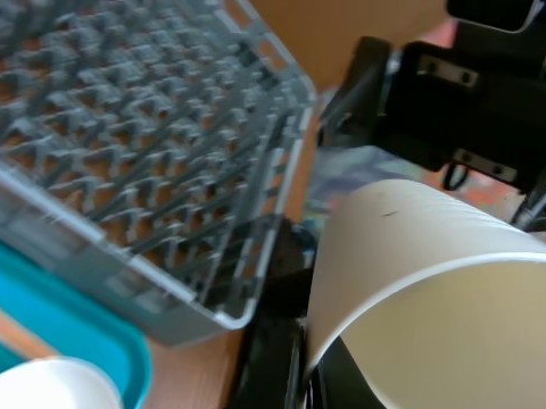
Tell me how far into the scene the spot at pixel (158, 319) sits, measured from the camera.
14.7 in.
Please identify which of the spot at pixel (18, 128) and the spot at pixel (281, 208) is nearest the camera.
The spot at pixel (18, 128).
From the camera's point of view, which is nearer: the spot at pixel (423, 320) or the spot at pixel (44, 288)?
The spot at pixel (423, 320).
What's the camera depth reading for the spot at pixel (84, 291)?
14.0 in.
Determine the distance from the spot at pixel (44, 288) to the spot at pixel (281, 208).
10.6 in.
